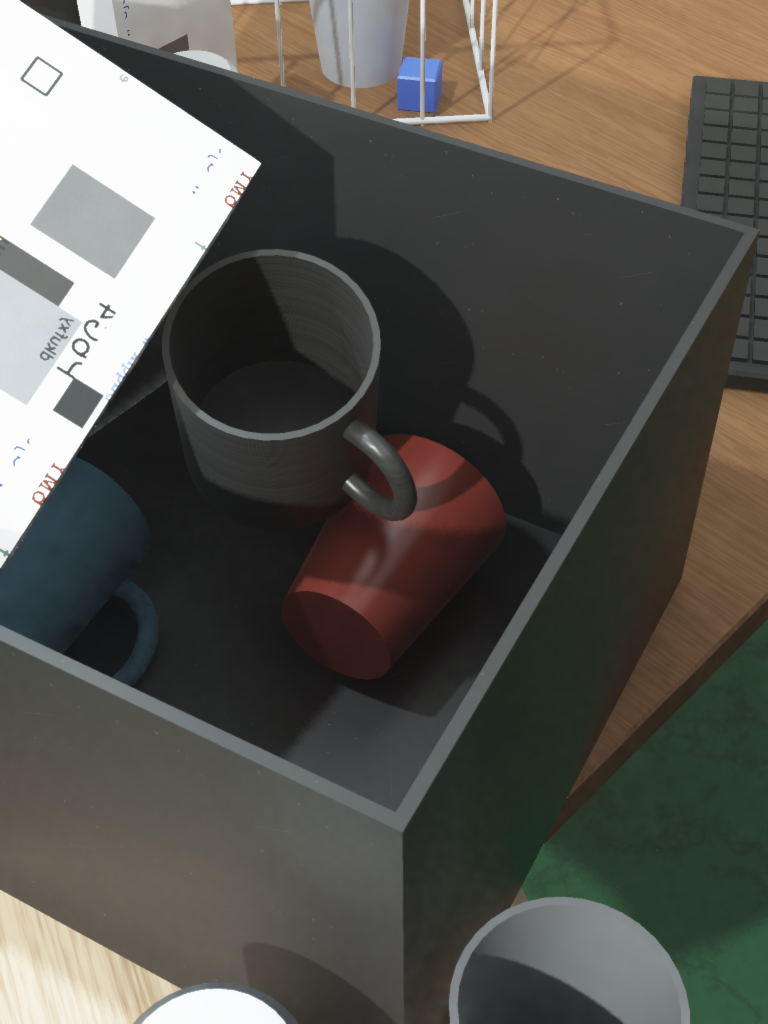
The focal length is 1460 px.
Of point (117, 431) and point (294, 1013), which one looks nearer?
point (294, 1013)

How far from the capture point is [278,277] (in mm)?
635

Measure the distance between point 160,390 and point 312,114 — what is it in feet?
0.777

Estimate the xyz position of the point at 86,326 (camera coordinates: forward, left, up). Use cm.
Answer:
(55.4, 11.3, 7.0)

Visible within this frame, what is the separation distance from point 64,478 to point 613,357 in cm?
25.6

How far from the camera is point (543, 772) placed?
1.890 ft

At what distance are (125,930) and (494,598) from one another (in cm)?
24.8

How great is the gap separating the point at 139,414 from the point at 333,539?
20.2 cm

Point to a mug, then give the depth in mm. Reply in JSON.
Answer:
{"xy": [280, 376], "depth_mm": 700}

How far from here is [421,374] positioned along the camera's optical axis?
72.4 cm

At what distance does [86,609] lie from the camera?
66.7 centimetres

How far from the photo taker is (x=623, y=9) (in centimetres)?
110.4

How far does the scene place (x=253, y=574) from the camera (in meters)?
0.742

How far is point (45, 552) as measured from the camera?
65.0 cm

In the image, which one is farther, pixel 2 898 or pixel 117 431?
pixel 117 431

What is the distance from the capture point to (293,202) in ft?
2.249

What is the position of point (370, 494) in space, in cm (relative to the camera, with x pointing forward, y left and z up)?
(65.2, 0.6, 0.8)

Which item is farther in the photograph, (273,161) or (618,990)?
(273,161)
